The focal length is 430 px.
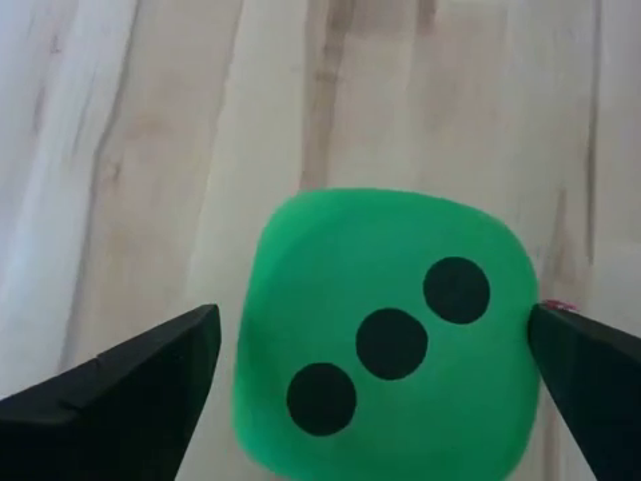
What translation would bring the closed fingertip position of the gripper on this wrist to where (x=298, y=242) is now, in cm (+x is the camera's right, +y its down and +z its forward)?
(-2.0, -1.9, 0.5)

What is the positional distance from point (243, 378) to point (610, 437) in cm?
8.0

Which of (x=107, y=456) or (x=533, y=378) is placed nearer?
(x=107, y=456)

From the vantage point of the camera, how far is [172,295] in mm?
195

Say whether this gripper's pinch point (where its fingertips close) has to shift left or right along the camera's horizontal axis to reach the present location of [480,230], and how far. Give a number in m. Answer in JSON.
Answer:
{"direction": "right", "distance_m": 0.027}

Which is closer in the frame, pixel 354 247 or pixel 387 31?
pixel 354 247

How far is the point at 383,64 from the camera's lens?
208 millimetres

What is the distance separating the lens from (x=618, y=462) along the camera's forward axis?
76 millimetres

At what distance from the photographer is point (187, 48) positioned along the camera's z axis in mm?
219

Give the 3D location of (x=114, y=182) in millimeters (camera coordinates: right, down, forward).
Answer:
(-98, -28, 208)

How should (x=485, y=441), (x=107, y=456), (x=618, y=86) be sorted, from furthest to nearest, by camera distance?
(x=618, y=86) > (x=485, y=441) > (x=107, y=456)

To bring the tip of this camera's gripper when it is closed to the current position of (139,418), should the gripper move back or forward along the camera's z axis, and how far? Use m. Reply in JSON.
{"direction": "back", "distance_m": 0.037}

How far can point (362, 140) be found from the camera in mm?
201

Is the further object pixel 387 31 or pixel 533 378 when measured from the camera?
pixel 387 31

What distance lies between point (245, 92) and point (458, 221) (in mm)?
140

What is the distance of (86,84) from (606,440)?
0.822 ft

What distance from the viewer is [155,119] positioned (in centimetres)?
21.3

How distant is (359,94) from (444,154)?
4.9 centimetres

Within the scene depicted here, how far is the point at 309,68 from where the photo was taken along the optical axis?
0.211 metres

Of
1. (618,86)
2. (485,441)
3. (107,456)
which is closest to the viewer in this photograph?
(107,456)

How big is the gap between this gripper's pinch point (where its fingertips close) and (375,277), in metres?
0.011

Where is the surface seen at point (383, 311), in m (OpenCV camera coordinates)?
(0.016, 0.018, 0.108)

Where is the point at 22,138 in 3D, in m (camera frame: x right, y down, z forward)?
(-0.147, -0.050, 0.217)

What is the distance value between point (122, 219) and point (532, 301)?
17.7 cm

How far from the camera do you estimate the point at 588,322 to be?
0.296 ft

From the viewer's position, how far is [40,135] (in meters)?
0.217

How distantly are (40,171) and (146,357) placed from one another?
18.1 centimetres
